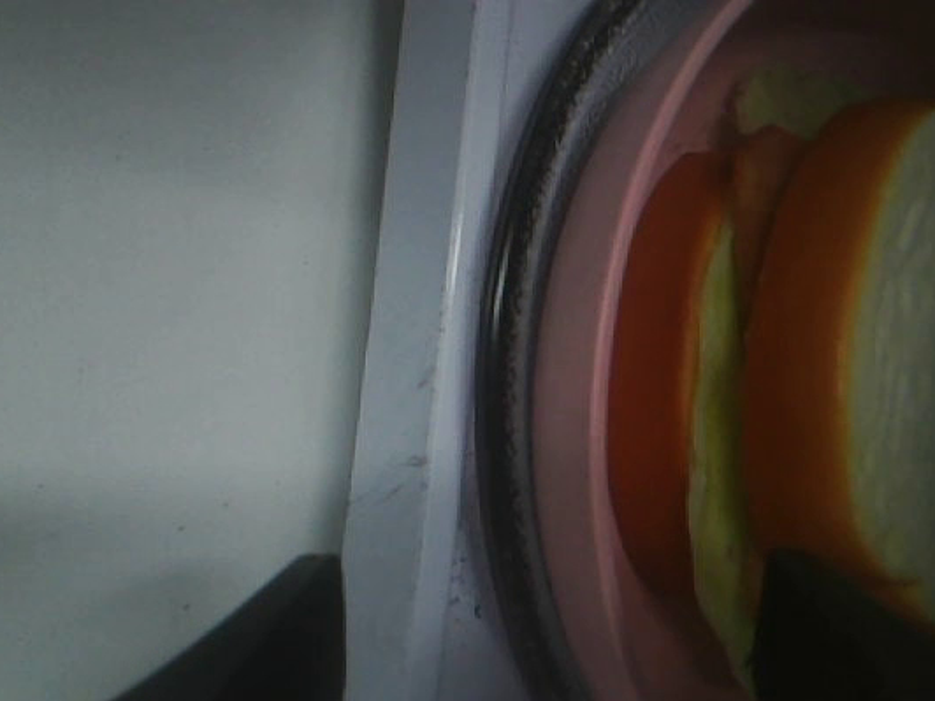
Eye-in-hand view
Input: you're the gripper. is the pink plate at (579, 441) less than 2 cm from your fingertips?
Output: No.
